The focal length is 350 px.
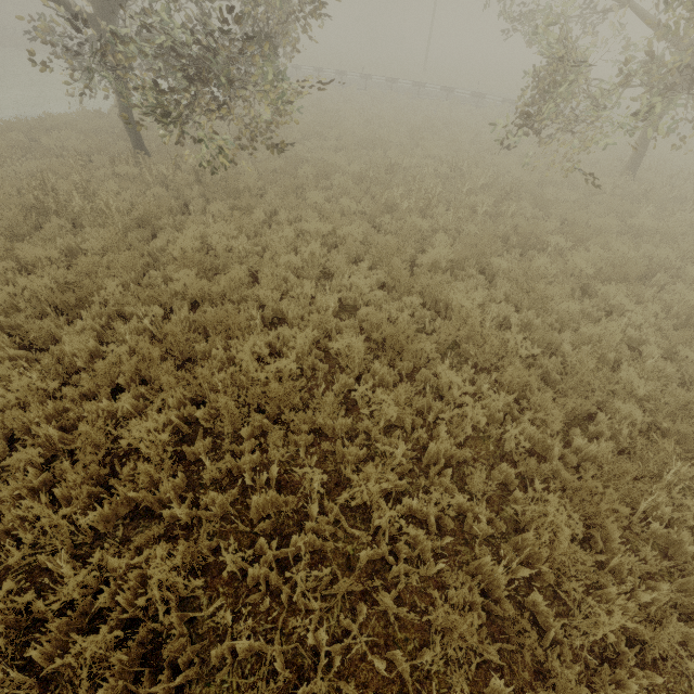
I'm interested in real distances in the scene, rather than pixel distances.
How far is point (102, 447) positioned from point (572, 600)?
520 cm

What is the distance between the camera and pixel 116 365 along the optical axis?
472 cm

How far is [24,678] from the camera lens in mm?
2660

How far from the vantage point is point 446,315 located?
651 cm

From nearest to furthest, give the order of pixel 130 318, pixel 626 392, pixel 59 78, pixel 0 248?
pixel 626 392
pixel 130 318
pixel 0 248
pixel 59 78

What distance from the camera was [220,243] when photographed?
22.9 ft

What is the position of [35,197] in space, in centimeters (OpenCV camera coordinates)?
(-718, -344, 800)

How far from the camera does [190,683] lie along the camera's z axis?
110 inches

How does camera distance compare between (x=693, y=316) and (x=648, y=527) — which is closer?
(x=648, y=527)

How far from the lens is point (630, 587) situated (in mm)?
3180

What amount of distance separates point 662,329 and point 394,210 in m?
6.41

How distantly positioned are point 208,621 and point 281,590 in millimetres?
656

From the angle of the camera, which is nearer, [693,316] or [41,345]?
[41,345]

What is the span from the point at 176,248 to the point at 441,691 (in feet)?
24.0

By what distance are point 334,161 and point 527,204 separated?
611 cm

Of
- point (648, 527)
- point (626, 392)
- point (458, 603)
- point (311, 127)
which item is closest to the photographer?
point (458, 603)

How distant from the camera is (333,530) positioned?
3.64m

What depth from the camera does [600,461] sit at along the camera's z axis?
425 centimetres

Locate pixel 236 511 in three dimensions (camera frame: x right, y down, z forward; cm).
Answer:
(-120, 179, 378)

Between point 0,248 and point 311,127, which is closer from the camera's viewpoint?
point 0,248

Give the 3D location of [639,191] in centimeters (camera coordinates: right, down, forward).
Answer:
(915, -487, 1086)

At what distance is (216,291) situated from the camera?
19.6 feet

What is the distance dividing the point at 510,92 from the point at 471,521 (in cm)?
3416
